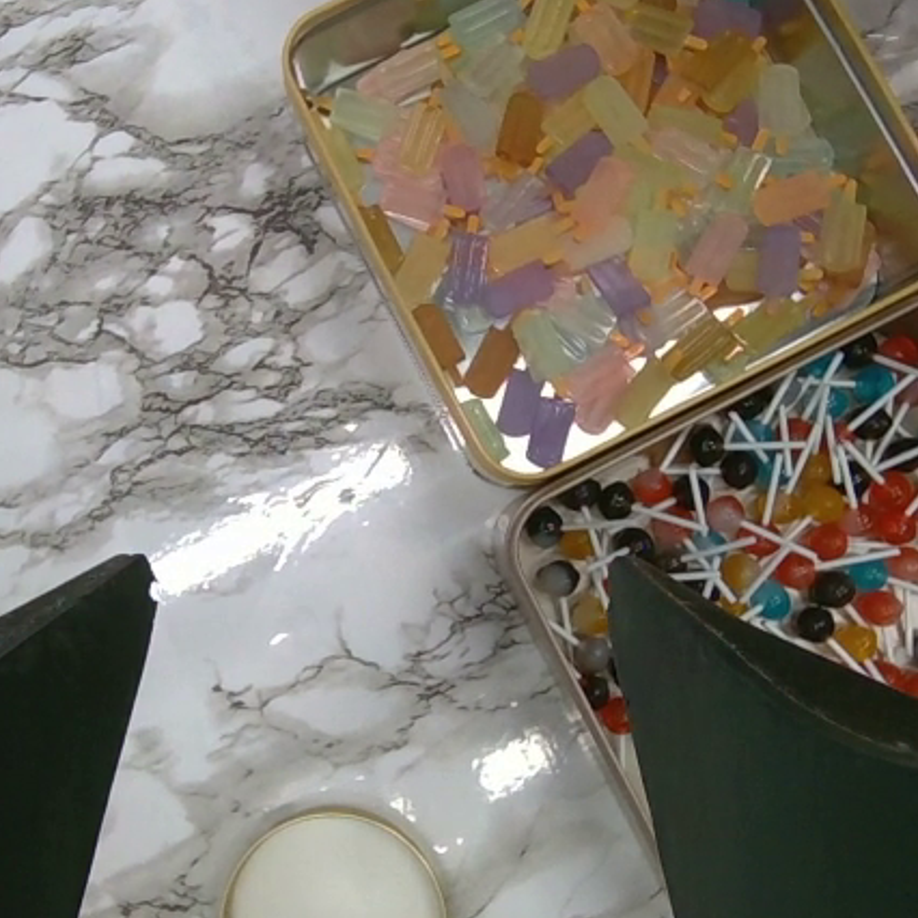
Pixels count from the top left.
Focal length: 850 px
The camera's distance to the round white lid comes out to 0.32 metres.
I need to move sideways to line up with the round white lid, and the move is 0.02 metres left.
